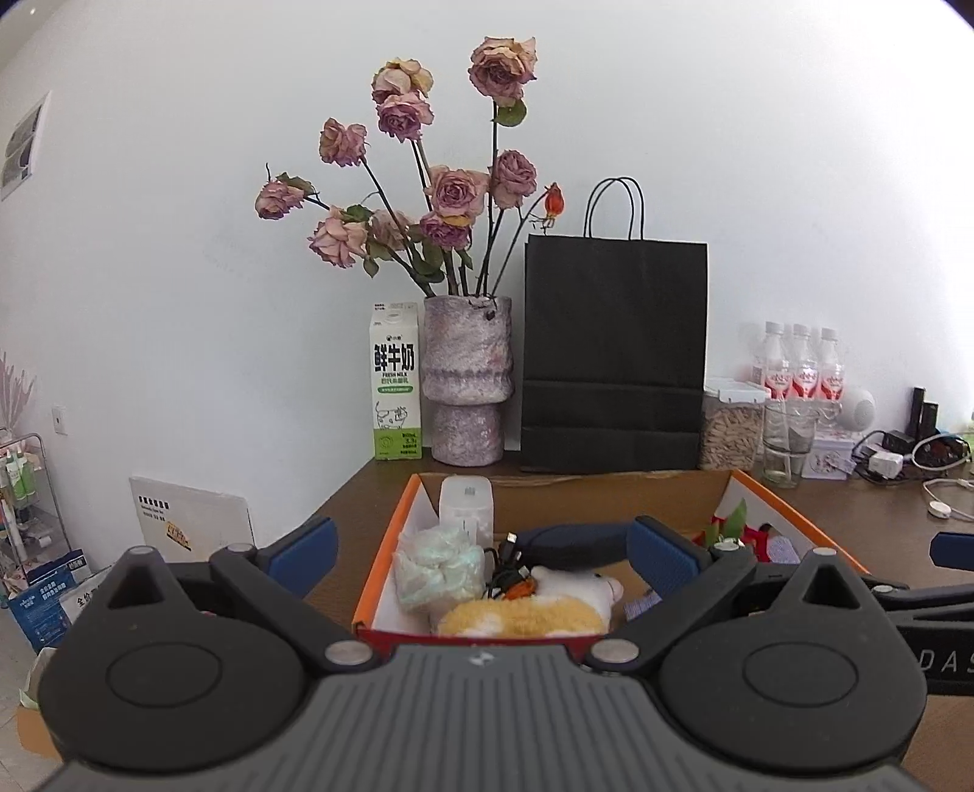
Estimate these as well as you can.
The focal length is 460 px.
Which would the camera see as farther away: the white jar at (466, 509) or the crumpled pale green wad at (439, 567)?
The more distant is the white jar.
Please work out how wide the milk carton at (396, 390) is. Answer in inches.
It's about 2.8 inches across.
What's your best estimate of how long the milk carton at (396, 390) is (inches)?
About 9.4 inches, I think.
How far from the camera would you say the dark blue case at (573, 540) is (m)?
About 0.305 metres.
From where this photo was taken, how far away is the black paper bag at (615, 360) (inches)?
Estimated at 23.7 inches.
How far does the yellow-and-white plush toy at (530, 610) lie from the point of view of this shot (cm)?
Approximately 24.9 centimetres.
